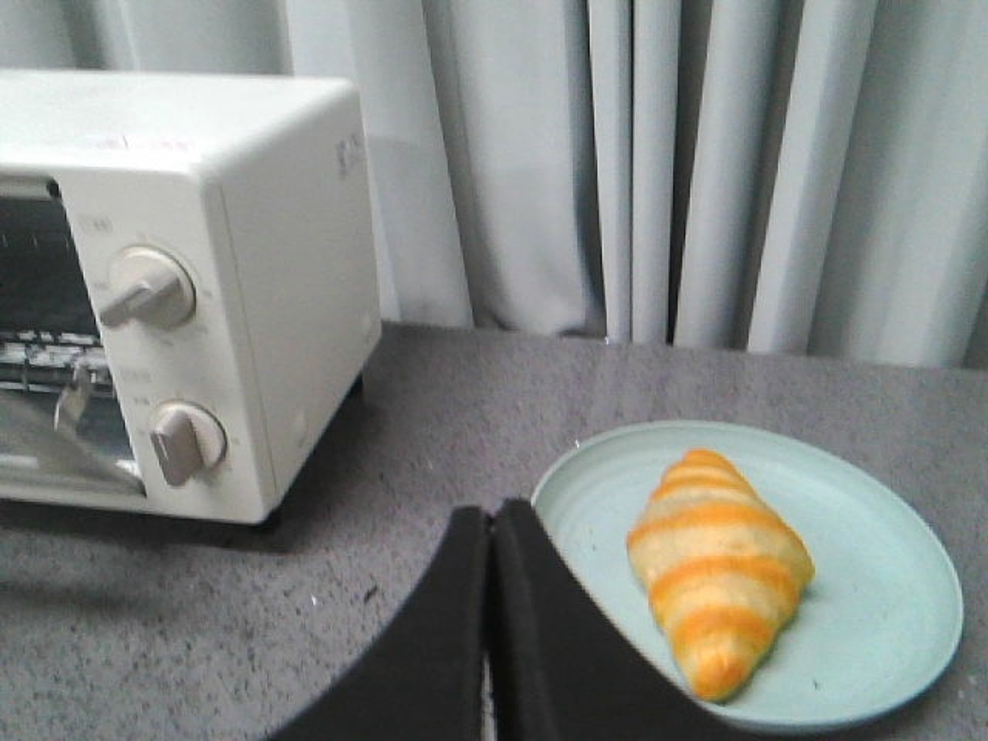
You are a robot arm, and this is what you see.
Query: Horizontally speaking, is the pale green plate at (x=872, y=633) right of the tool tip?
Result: Yes.
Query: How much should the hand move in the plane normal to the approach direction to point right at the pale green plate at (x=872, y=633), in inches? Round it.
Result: It's 7 inches to the right and 7 inches down.
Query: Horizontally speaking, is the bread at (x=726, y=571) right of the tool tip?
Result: Yes.
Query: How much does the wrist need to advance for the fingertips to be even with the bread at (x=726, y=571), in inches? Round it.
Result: Around 7 inches to go.
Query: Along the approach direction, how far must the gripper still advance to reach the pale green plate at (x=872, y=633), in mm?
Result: Around 180 millimetres to go.
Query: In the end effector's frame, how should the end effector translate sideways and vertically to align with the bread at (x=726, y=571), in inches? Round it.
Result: To center the bread at (x=726, y=571) on the tool axis, the gripper moves 4 inches to the right and 5 inches down.
